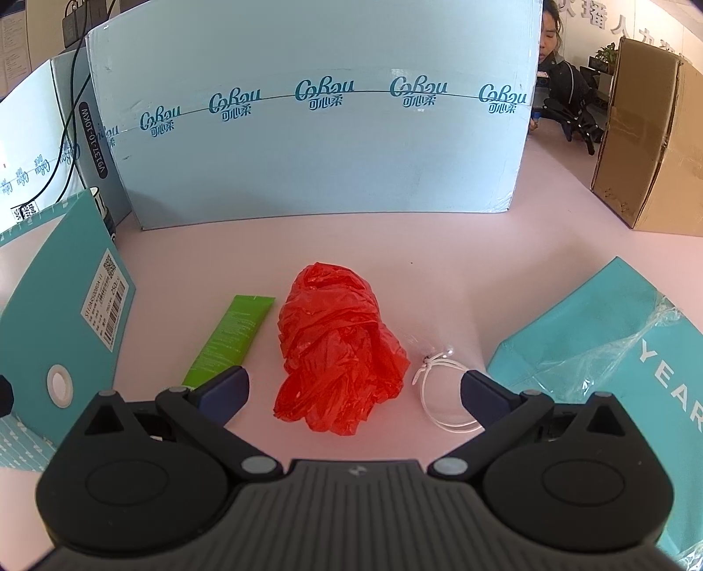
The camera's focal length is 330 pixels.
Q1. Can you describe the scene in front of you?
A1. I'm looking at a pale pink table with a crumpled red plastic bag in the middle, a green tube to its left and a looped white cord to its right. Teal packages sit on either side, and light-blue boxes and a brown cardboard box stand farther back. A person is partly visible in the background at the upper right.

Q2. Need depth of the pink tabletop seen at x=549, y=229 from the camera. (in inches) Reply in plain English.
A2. Measured from the camera, the pink tabletop seen at x=549, y=229 is 12.8 in away.

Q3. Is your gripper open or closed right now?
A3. It's open.

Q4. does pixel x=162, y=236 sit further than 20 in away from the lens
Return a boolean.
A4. false

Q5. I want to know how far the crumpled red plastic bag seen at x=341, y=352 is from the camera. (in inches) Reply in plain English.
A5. The depth of the crumpled red plastic bag seen at x=341, y=352 is 5.3 in.

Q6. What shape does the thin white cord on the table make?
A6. The white cord is bent into a rounded loop.

